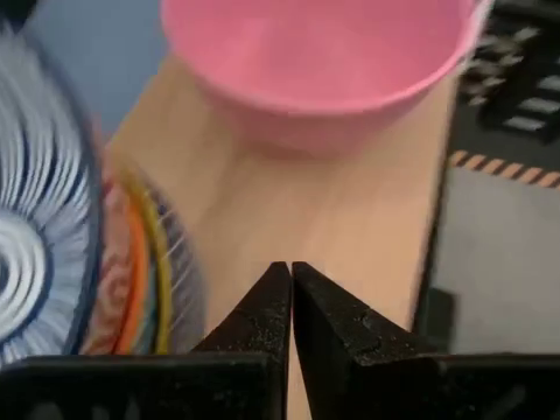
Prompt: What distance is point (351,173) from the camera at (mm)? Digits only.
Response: 228

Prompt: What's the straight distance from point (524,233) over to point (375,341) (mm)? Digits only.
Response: 1585

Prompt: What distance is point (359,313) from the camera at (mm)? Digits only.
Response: 73

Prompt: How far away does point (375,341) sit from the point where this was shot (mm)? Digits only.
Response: 62

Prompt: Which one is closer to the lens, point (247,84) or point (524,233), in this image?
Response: point (247,84)

